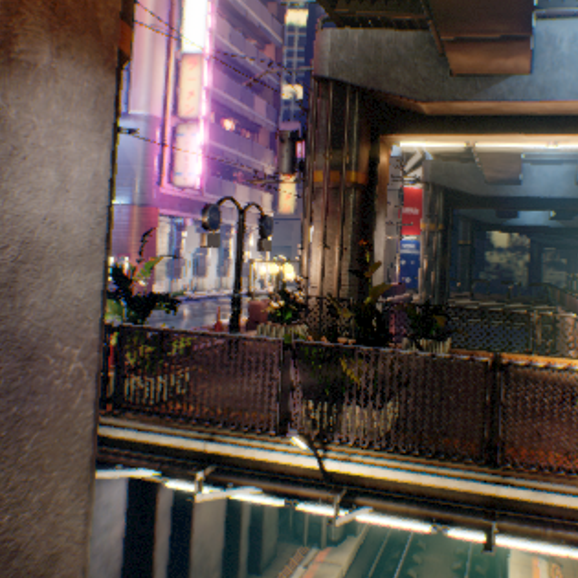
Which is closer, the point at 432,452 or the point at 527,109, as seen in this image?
the point at 432,452

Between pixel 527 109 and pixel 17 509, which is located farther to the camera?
pixel 527 109

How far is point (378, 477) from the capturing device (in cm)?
736

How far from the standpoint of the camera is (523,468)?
663cm

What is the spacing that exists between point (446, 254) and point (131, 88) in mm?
21845

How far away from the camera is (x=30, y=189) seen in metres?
5.53

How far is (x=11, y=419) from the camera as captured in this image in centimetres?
563

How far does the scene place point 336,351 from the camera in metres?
7.66

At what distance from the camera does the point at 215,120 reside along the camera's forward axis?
126 feet

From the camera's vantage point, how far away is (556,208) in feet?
118

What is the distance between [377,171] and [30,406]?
46.1 feet

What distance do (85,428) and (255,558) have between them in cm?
1158

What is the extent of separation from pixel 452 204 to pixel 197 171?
57.3ft

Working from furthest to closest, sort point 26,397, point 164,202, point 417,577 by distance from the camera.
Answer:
point 164,202 → point 417,577 → point 26,397

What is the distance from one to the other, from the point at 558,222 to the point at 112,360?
5773 centimetres

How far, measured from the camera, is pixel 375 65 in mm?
16449

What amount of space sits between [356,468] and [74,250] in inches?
159

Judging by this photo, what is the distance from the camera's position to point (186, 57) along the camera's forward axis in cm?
3064

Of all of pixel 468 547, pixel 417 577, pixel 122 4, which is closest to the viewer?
pixel 122 4

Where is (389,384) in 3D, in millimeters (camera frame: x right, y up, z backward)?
(1354, -1211, -7641)

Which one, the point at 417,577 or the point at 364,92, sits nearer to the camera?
the point at 364,92

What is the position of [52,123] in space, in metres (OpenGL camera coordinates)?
(-2.17, 1.57, -5.68)

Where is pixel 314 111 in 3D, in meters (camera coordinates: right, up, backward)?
(0.90, 5.71, -18.30)
